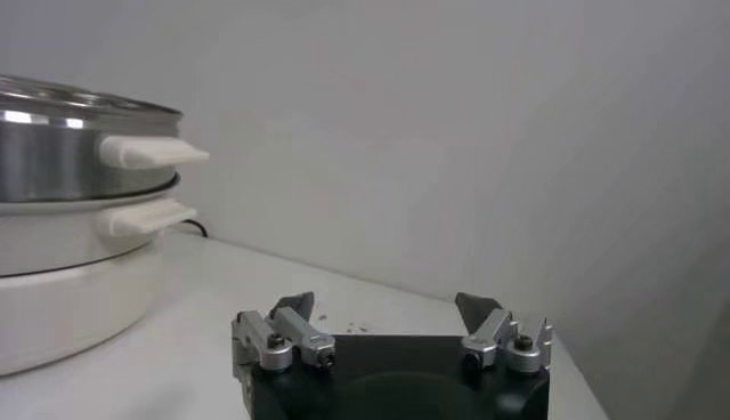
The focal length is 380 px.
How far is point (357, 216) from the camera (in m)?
0.62
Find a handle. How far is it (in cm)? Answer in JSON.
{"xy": [128, 152], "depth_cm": 29.5}
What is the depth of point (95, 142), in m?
0.29
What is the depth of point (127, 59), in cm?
65.0
